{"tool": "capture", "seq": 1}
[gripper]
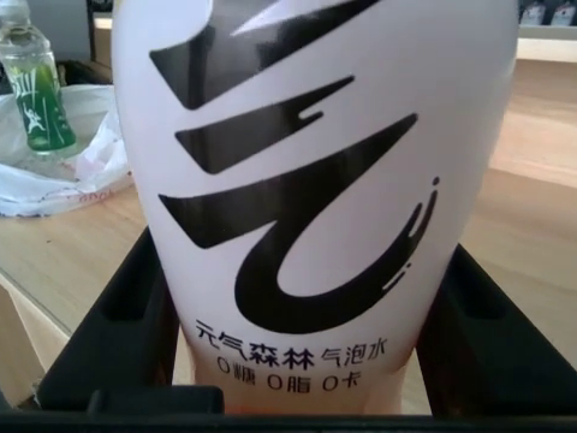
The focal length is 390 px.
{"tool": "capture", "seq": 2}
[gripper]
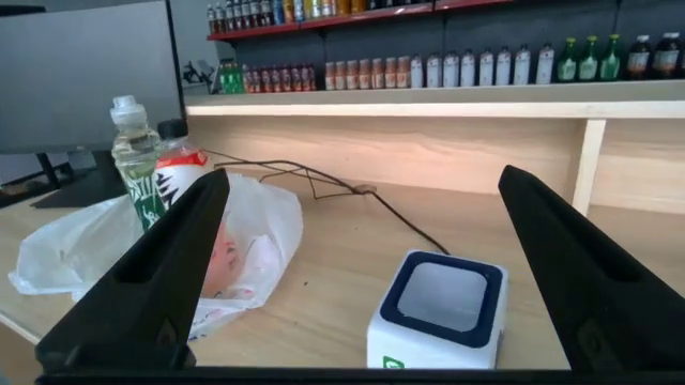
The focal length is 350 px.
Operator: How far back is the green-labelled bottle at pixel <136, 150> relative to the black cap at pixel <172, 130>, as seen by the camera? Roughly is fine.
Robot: 3 inches
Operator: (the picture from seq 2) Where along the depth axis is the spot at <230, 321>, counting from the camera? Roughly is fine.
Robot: 15 inches
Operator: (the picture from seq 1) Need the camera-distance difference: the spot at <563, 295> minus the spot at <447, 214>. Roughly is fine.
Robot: 11 inches
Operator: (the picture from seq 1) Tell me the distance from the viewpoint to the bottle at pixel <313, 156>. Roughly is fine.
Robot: 2 inches
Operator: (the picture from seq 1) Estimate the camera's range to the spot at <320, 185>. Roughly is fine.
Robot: 2 inches
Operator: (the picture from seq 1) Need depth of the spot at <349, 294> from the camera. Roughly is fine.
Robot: 3 inches
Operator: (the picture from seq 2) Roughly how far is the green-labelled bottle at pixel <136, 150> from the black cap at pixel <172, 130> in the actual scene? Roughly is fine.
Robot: 5 inches
